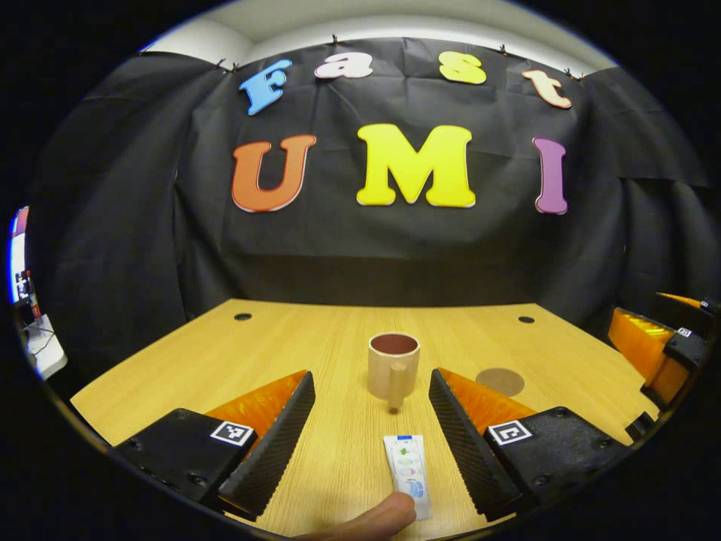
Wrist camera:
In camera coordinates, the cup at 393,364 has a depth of twenty-seven centimetres.
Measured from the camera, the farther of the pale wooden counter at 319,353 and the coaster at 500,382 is the pale wooden counter.
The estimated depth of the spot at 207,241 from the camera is sixty-seven centimetres.
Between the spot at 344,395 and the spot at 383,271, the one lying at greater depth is the spot at 383,271.
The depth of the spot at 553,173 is fifty-three centimetres.
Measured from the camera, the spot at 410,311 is sixty-five centimetres away.
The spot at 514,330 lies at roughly forty-eight centimetres from the camera.
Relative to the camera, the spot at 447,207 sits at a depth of sixty-one centimetres.
